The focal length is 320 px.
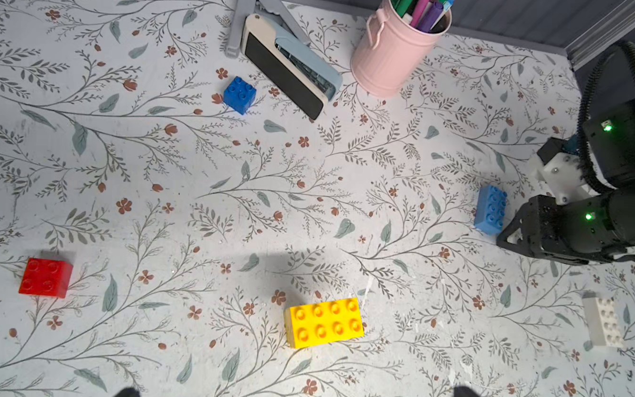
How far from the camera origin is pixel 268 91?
45.7 cm

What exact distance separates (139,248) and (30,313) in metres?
0.109

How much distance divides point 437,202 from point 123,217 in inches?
16.40

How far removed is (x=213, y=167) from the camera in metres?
0.390

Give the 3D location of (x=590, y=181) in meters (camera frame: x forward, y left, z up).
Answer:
(0.352, -0.278, 0.015)

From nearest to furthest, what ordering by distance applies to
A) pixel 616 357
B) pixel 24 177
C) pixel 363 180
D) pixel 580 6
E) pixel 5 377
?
pixel 5 377, pixel 24 177, pixel 363 180, pixel 616 357, pixel 580 6

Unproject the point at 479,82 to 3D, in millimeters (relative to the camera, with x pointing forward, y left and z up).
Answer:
(615, -288, 192)

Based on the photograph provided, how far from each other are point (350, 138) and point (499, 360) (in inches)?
13.47

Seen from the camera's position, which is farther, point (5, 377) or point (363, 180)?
point (363, 180)

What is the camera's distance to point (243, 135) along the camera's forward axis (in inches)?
16.51

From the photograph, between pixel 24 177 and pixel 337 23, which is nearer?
pixel 24 177

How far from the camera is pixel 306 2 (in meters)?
0.551

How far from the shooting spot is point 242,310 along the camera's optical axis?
341mm

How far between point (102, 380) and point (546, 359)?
0.547m

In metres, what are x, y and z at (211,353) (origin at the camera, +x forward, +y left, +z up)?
(0.315, 0.111, -0.152)

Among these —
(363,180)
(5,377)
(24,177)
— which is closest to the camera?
(5,377)

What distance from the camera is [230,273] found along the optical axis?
0.351m

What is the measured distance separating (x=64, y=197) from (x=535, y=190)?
674 millimetres

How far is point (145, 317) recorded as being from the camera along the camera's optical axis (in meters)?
0.307

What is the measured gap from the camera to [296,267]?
379 mm

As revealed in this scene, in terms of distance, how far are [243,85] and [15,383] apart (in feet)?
1.240

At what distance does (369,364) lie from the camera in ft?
1.201

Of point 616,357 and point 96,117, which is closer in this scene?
point 96,117
